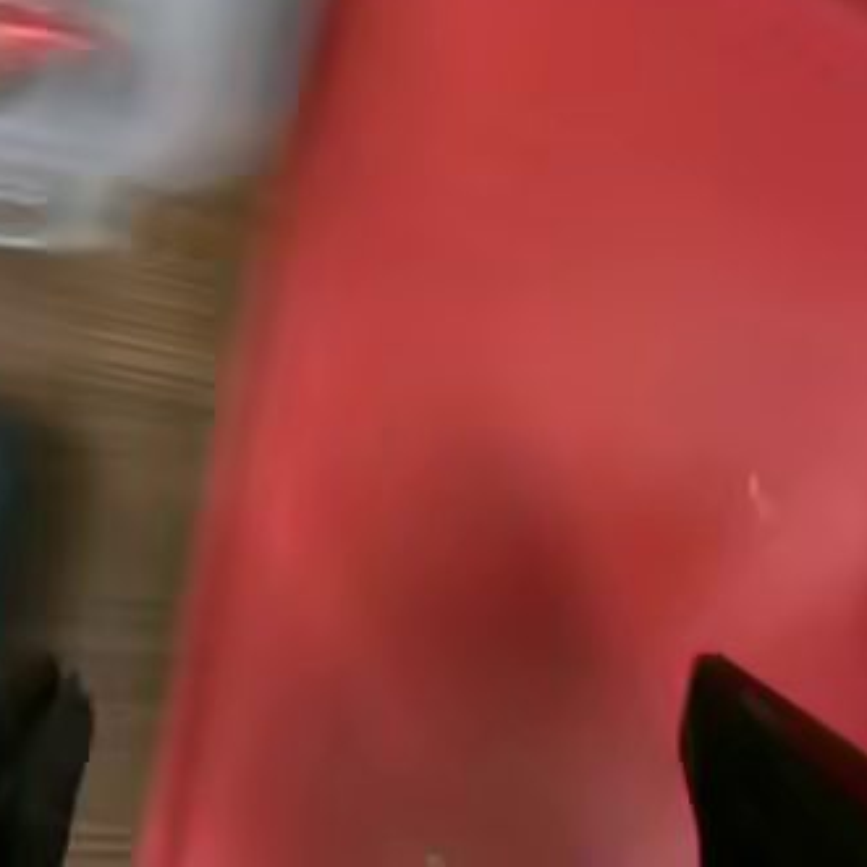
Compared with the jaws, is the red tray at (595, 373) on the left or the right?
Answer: right
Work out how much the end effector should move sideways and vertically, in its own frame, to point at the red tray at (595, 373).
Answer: 2.7 in to the right, then 1.7 in down
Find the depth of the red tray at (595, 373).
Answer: approx. 10.9 in
